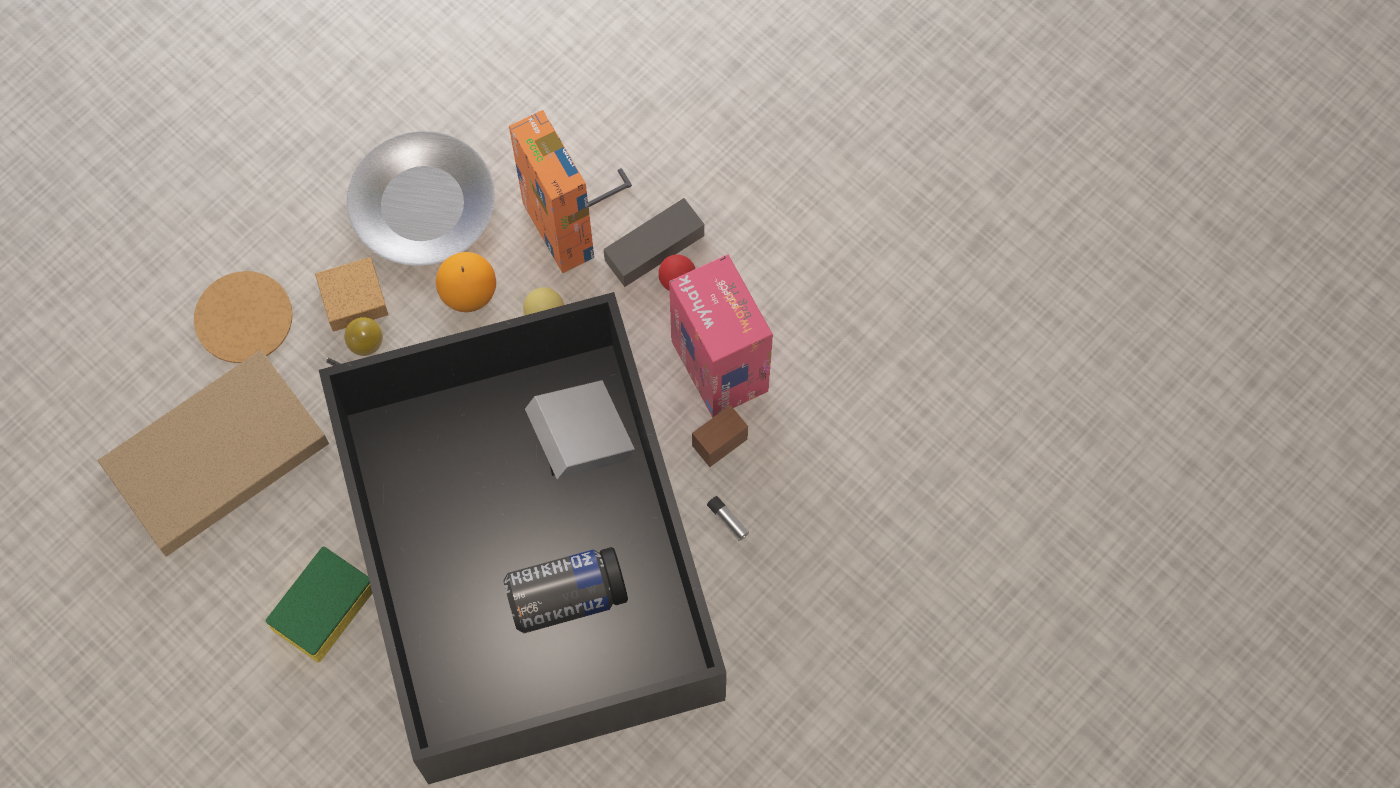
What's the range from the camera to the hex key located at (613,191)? 2.36 m
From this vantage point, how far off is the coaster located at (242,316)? 2.31 m
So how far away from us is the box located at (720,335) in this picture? 2.13 m
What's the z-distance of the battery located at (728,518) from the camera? 2.22 m
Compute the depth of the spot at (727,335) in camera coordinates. 2.13 m
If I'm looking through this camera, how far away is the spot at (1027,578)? 2.22 m
